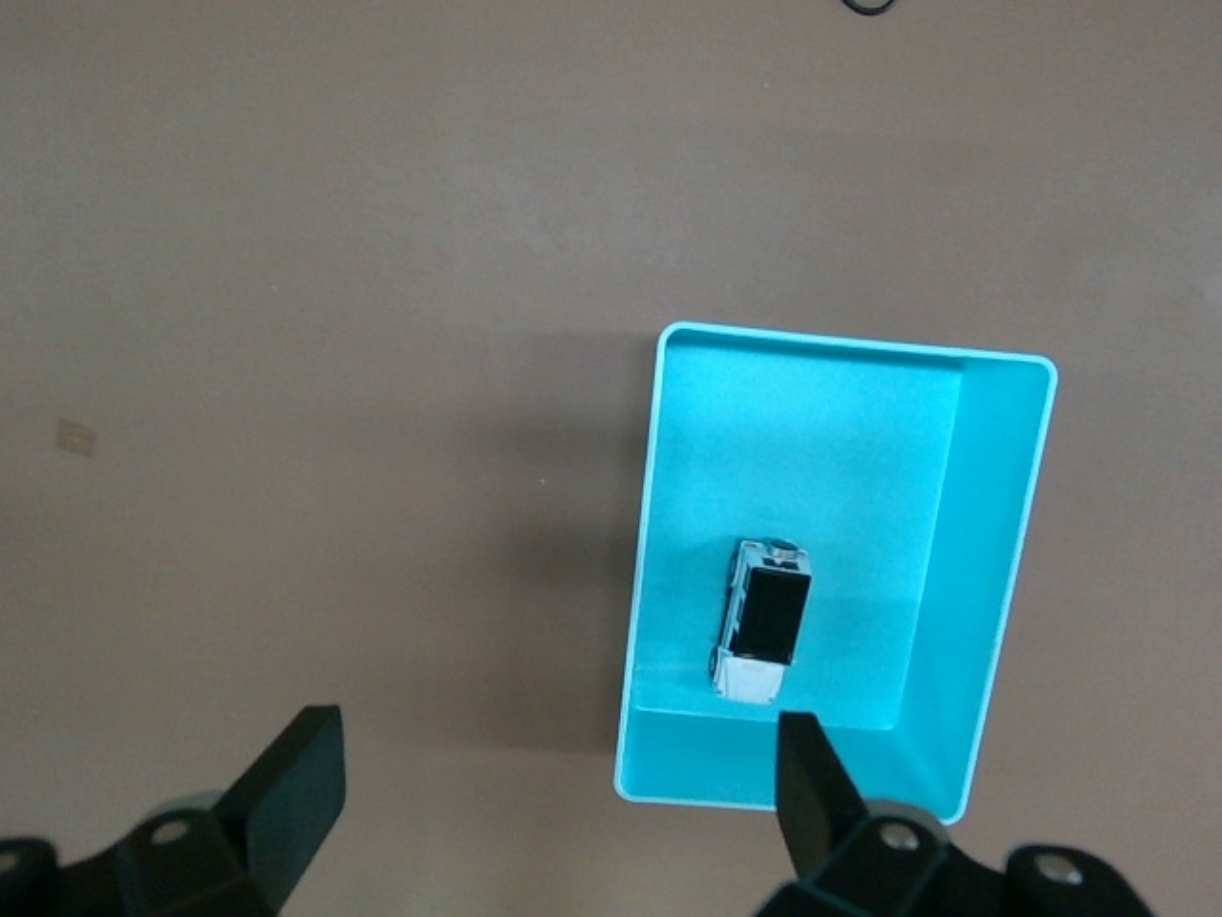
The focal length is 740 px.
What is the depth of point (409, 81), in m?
0.504
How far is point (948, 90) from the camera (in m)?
0.504
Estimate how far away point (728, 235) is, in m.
0.523
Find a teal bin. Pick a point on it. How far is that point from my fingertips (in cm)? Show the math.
Where the fingertips would meet: pixel (567, 730), depth ≈ 16.4 cm
Teal bin: pixel (888, 457), depth ≈ 55.1 cm
Forward = object depth - fingertip depth = 55.1 - 16.4 = 38.7 cm
Right of the fingertips ≈ 21.5 cm
Down from the fingertips ≈ -6.3 cm
Total distance = √(forward² + right² + down²) = √(38.7² + 21.5² + (-6.3)²) = 44.7 cm
